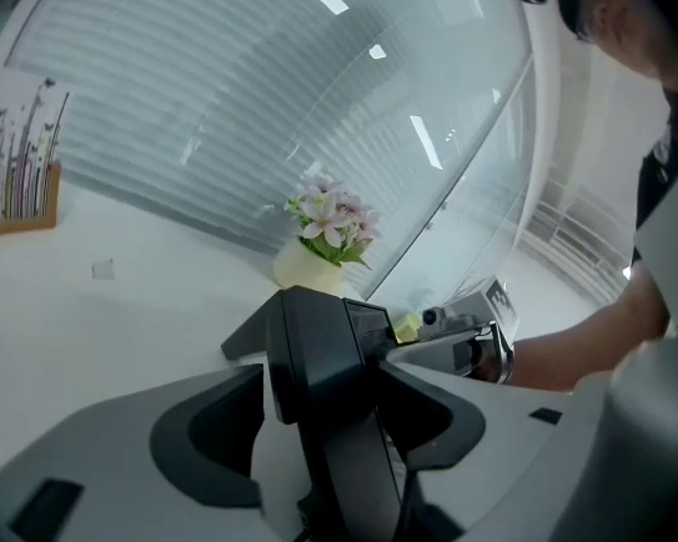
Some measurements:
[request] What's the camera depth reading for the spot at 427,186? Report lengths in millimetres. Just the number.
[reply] 560
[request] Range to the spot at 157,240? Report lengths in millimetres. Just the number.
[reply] 192
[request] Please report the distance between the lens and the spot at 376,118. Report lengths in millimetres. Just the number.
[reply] 345
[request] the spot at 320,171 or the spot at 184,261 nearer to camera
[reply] spot at 184,261
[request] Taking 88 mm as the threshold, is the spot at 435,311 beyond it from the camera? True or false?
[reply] True
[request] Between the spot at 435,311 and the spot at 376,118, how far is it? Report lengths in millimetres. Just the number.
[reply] 406
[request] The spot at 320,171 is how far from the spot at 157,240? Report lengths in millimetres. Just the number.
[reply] 316
